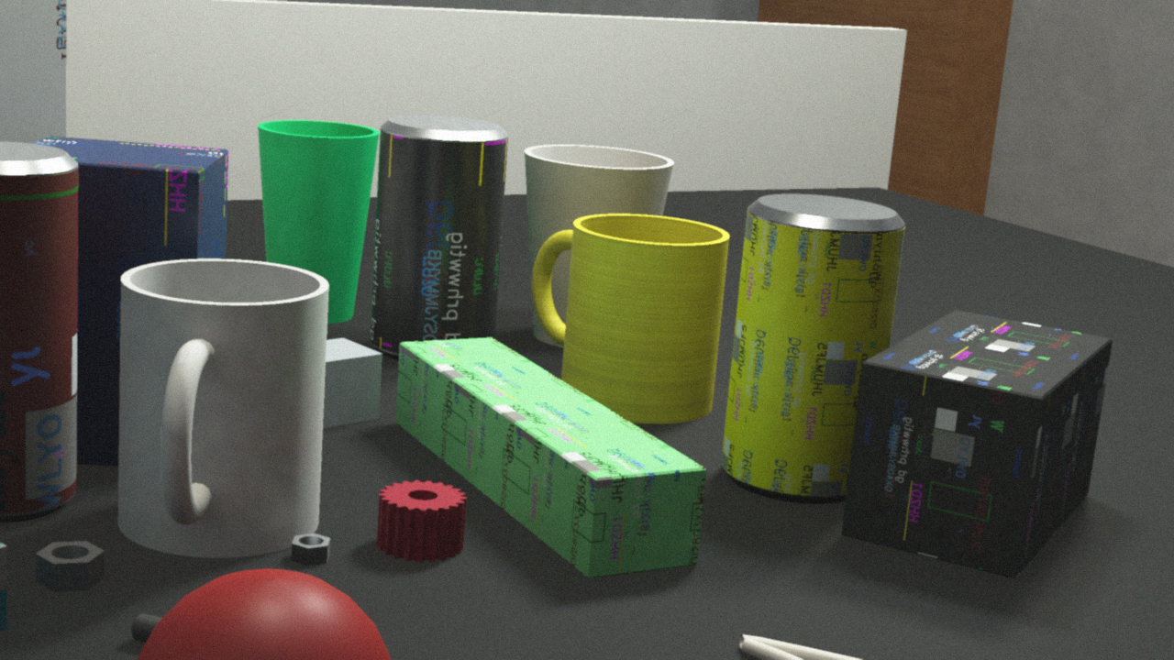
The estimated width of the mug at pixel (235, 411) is 7.2 centimetres.
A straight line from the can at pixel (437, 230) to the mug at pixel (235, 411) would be 27.7 centimetres long.
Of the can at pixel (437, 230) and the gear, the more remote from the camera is the can.
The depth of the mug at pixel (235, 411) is 59.2 centimetres.
